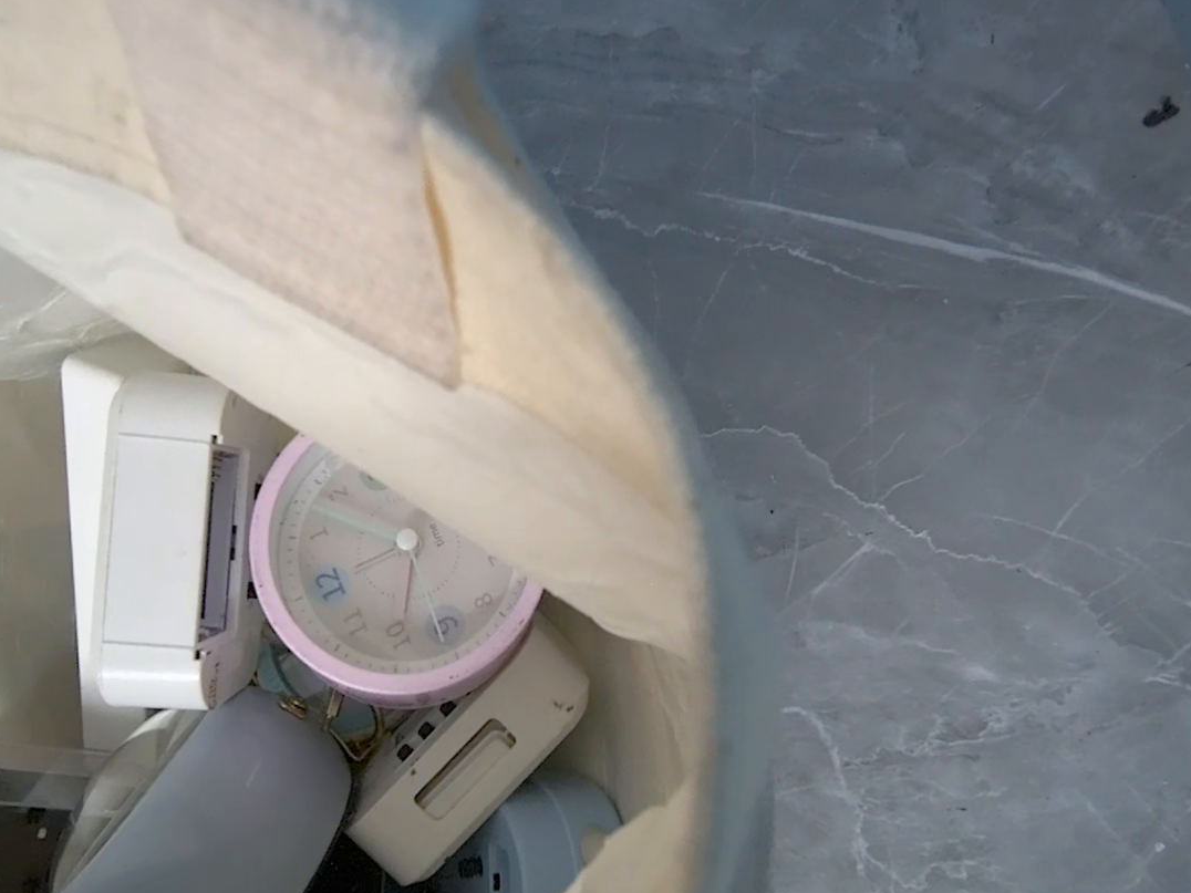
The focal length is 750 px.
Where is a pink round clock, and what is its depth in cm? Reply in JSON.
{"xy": [401, 611], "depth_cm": 22.0}
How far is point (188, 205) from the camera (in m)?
0.078
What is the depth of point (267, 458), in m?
0.229
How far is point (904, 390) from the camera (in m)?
0.305
